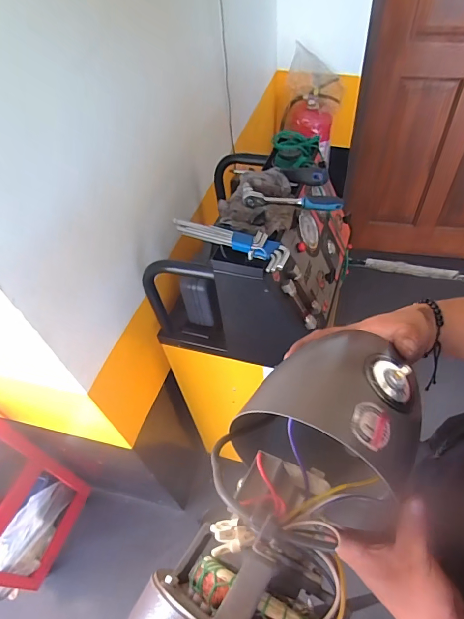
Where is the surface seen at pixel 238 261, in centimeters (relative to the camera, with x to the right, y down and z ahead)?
(1.4, -6.6, 63.9)

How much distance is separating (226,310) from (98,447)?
1.687 feet

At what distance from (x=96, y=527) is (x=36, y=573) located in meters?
0.241

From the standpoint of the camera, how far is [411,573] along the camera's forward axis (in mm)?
244

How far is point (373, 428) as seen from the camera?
0.241 metres

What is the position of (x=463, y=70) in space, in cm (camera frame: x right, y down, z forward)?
(80.6, -78.4, 141.7)

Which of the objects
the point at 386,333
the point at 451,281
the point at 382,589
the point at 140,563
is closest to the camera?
the point at 382,589

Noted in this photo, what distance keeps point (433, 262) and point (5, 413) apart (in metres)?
1.921

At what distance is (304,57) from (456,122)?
65.4cm

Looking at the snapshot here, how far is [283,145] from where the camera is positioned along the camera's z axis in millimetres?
866

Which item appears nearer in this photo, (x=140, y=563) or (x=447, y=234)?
(x=140, y=563)

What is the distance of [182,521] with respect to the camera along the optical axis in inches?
48.77

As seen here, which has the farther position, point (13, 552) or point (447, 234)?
point (447, 234)

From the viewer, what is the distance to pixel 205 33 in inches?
38.32

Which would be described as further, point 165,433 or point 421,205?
point 421,205

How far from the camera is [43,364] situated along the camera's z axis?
2.293ft

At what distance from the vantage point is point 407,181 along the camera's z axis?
1.794m

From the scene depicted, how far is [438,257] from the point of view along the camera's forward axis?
1901 millimetres

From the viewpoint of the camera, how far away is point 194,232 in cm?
70.1

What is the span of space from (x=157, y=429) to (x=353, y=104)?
1392 mm

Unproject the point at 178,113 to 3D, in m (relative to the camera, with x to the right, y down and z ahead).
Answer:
(-0.121, -0.454, 1.064)

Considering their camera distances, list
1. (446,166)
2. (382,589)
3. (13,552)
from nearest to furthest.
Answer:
(382,589) < (13,552) < (446,166)

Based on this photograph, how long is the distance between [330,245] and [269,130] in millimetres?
844
